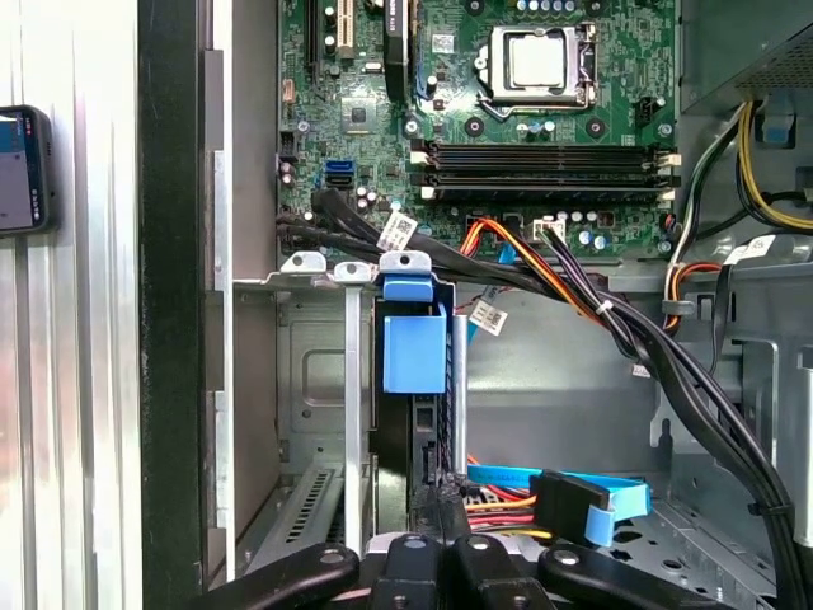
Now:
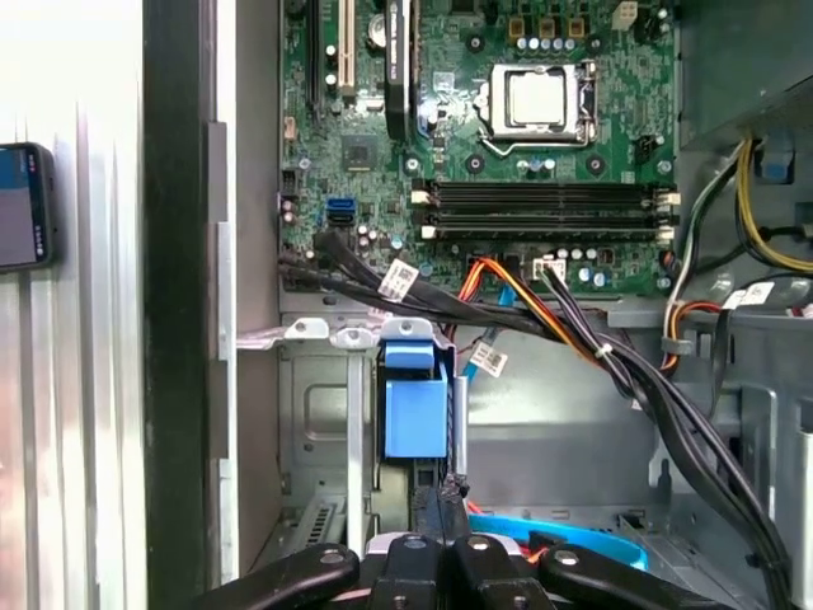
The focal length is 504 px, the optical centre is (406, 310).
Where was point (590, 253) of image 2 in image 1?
[590, 215]
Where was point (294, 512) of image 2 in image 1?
[291, 479]
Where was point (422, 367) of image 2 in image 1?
[421, 300]
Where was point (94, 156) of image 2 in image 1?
[91, 122]
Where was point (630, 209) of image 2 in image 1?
[630, 172]
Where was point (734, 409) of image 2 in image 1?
[735, 375]
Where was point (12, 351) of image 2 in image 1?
[8, 317]
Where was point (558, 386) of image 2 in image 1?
[558, 353]
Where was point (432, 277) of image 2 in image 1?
[431, 238]
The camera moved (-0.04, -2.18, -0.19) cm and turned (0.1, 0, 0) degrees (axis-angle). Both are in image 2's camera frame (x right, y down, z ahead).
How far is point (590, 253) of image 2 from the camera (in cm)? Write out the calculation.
Same point in image 1: (590, 215)
Lens distortion: small
Corrected for the turn = (590, 215) rotated by (-0.1, 0, 0) degrees = (590, 216)
Disparity in y = 216 − 253 = -37 px
Pixels from centre = 216 − 310 = -94 px
Depth = (focal length × move down − pixels from centre × move ahead) / disparity = (504 × (-2.18) − (-94) × (-0.19)) / (-37) = (-1098.72 − 17.86) / (-37) = -1116.58 / (-37) = 30.2 cm
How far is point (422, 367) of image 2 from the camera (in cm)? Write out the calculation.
Same point in image 1: (421, 300)
Lens distortion: small
Corrected for the turn = (421, 300) rotated by (-0.1, 0, 0) degrees = (421, 301)
Disparity in y = 301 − 367 = -66 px
Pixels from centre = 301 − 310 = -9 px
Depth = (focal length × move down − pixels from centre × move ahead) / disparity = (504 × (-2.18) − (-9) × (-0.19)) / (-66) = (-1098.72 − 1.71) / (-66) = -1100.43 / (-66) = 16.7 cm
